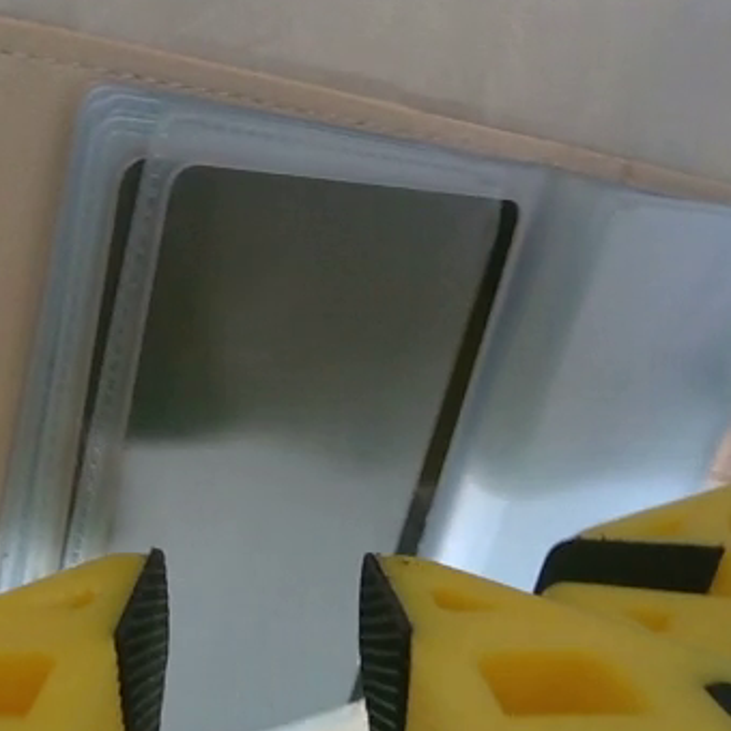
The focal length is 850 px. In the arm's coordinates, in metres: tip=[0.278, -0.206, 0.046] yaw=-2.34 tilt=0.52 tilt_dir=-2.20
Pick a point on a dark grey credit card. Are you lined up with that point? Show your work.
Dark grey credit card: at (293, 385)
Going straight down, the gripper lands at: (186, 502)
Offset right in the picture ≈ 0.016 m
Offset up in the picture ≈ 0.012 m
Picture right, in the arm's axes = (cos(yaw), sin(yaw)) = (cos(-2.34), sin(-2.34)) = (-0.696, -0.718)
Picture up, in the arm's axes = (-sin(yaw), cos(yaw)) = (0.718, -0.696)
Move = offset right × picture right + offset up × picture up = 0.016 × (-0.696, -0.718) + 0.012 × (0.718, -0.696) = (-0.003, -0.020) m
Goal = tip + move = (0.278, -0.206) + (-0.003, -0.020) = (0.275, -0.226) m
Distance to move = √((-0.003)² + (-0.020)²) = 0.02022 m
Lined up (within 0.02 m)? 0.02022 ≥ 0.02, so no
